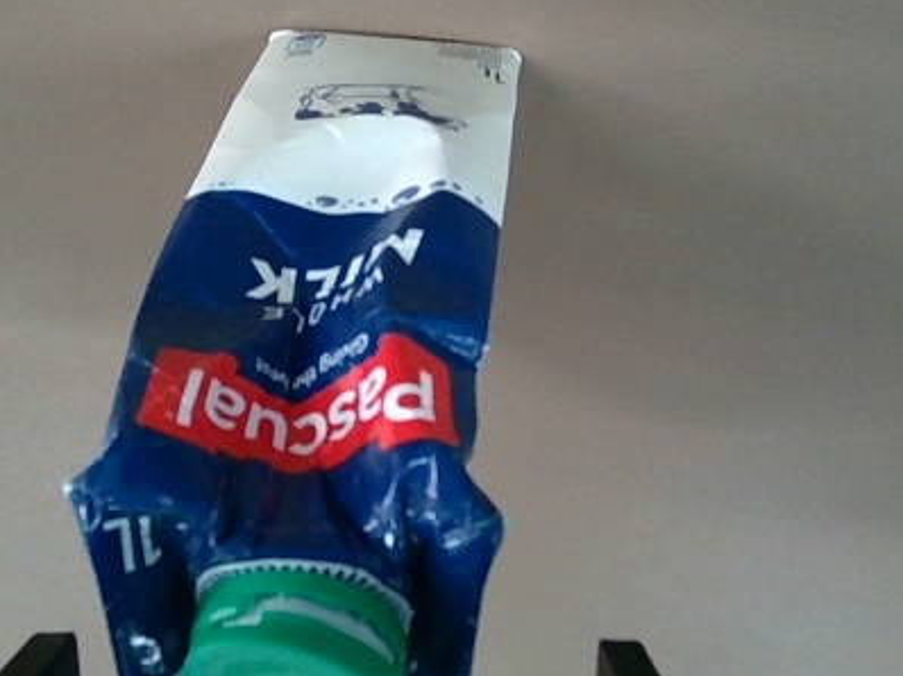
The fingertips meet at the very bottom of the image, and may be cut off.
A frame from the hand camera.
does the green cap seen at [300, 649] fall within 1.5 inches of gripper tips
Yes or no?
No
